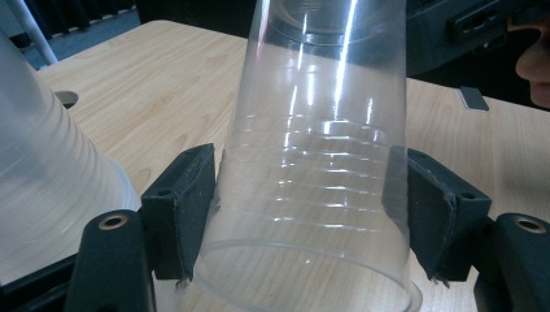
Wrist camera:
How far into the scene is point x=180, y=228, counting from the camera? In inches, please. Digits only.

2.8

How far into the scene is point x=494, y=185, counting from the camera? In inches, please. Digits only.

9.3

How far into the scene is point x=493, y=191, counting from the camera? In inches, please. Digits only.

9.2

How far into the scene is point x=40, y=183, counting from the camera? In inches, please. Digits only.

3.0

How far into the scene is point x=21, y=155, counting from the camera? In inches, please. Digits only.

2.8

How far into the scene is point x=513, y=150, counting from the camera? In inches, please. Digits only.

10.6

